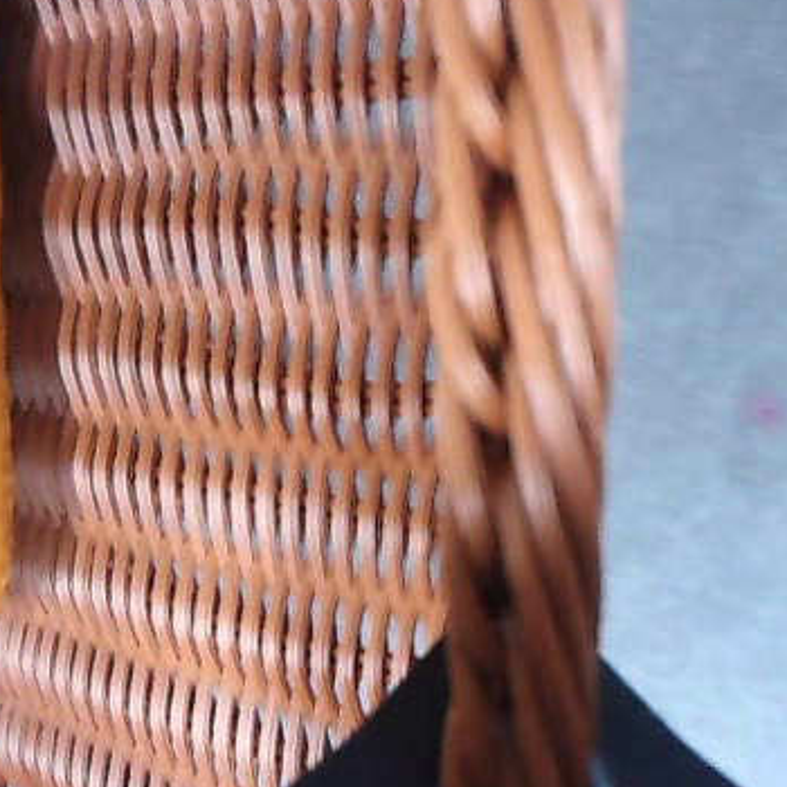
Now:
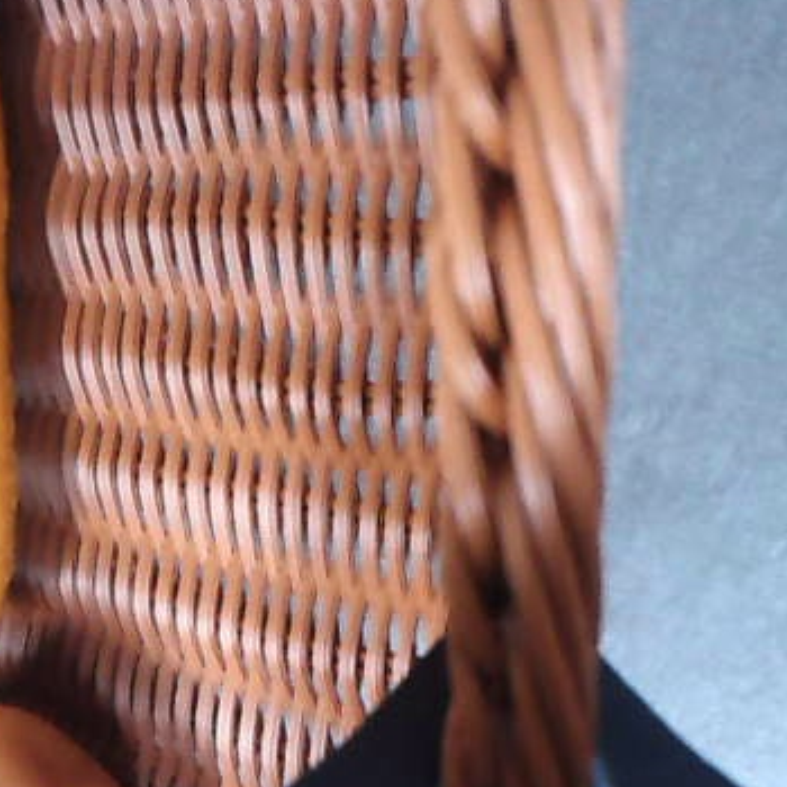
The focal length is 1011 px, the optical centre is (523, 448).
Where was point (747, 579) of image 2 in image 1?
[653, 559]
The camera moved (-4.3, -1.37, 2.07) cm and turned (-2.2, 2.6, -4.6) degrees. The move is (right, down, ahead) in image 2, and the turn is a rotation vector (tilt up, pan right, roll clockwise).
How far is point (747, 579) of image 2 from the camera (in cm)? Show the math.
Same point in image 1: (653, 559)
Lens distortion: small
Corrected for the turn = (653, 559) rotated by (2.2, -2.6, 4.6) degrees = (599, 528)
Parallax in x = 599 − 747 = -148 px
Pixels from centre = 599 − 523 = 76 px
Depth = (focal length × move right − pixels from centre × move ahead) / parallax = (1011 × (-4.3) − 76 × 2.07) / (-148) = (-4347.3 − 157.32) / (-148) = -4504.62 / (-148) = 30.4 cm
